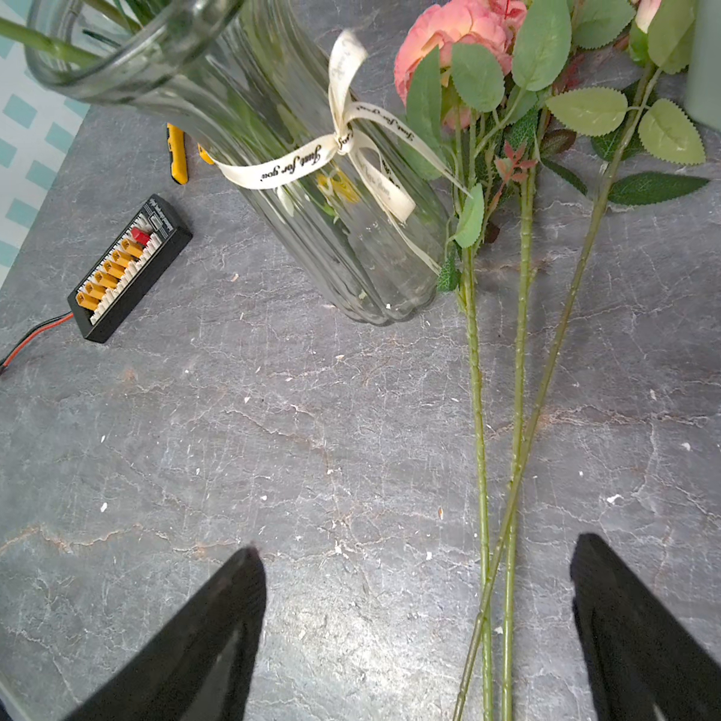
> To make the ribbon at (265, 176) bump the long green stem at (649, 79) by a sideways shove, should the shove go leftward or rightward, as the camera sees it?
rightward
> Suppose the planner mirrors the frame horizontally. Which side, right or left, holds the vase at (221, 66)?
right
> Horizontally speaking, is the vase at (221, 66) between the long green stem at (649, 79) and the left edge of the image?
yes
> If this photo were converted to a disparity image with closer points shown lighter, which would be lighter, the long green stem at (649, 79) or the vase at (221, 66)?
the vase
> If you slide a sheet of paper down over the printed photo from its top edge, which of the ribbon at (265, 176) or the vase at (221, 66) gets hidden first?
the vase
